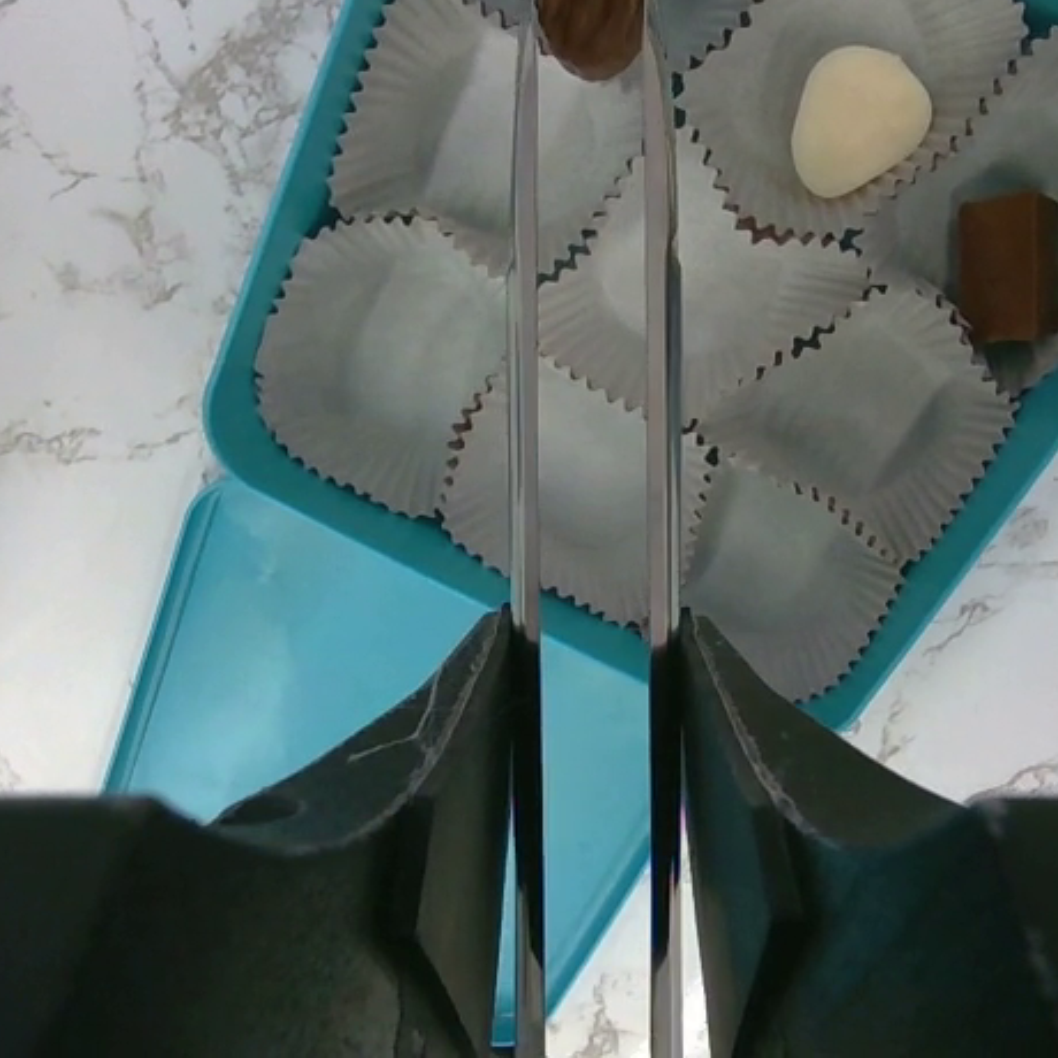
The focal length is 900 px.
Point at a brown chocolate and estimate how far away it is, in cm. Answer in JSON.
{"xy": [1008, 231], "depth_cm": 22.1}
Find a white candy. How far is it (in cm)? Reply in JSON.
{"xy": [865, 113], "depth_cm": 21.6}
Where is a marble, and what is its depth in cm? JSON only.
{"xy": [88, 113], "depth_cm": 25.0}
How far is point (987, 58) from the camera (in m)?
0.205
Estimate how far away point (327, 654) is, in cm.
30.5
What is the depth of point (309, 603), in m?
0.299
